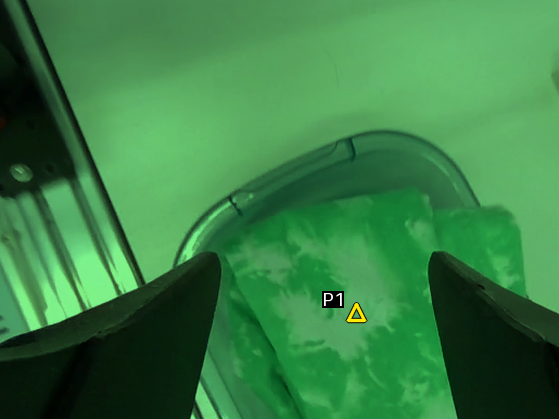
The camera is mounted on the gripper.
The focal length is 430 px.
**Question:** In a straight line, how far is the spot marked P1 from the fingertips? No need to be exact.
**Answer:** Roughly 8 in.

